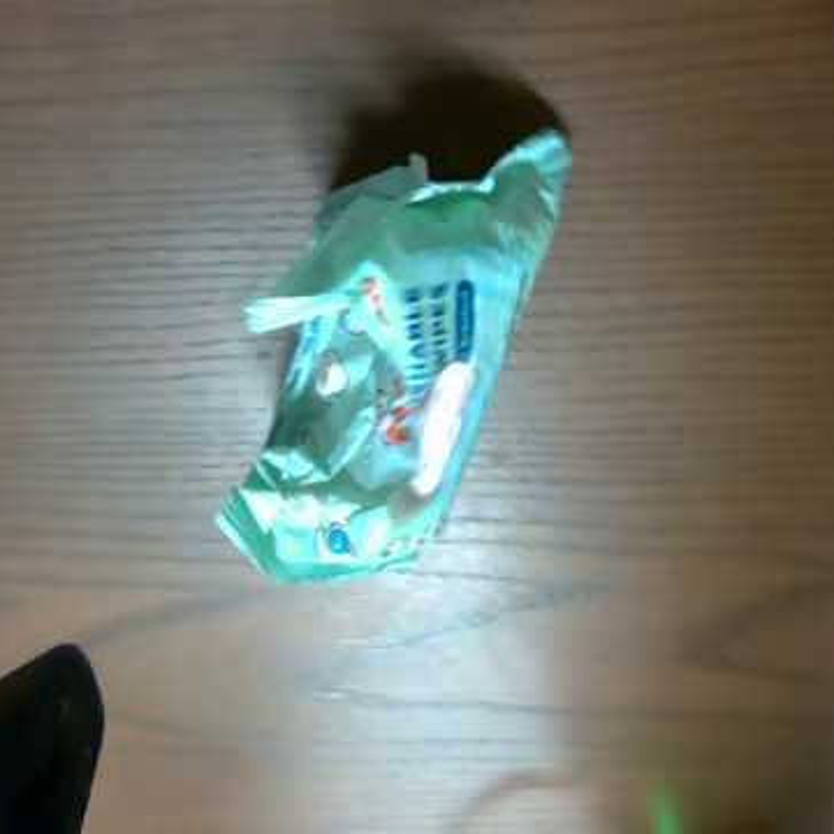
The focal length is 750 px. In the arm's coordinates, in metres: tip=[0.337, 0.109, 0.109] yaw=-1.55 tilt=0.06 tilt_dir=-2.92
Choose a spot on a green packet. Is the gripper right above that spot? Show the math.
Green packet: pixel (406, 290)
Going straight down, the gripper lands at: (451, 409)
Gap right in the picture ≈ -0.009 m
Gap up in the picture ≈ 0.027 m
Picture right, in the arm's axes = (cos(yaw), sin(yaw)) = (cos(-1.55), sin(-1.55)) = (0.021, -1.000)
Picture up, in the arm's axes = (-sin(yaw), cos(yaw)) = (1.000, 0.021)
Move = gap right * picture right + gap up * picture up = -0.009 * (0.021, -1.000) + 0.027 * (1.000, 0.021) = (0.027, 0.010) m
Target = tip + move = (0.337, 0.109) + (0.027, 0.010) = (0.364, 0.119) m
Distance to move = sqrt(0.027^2 + 0.010^2) = 0.029 m
Lined up (within 0.02 m)? 0.029 >= 0.02, so no
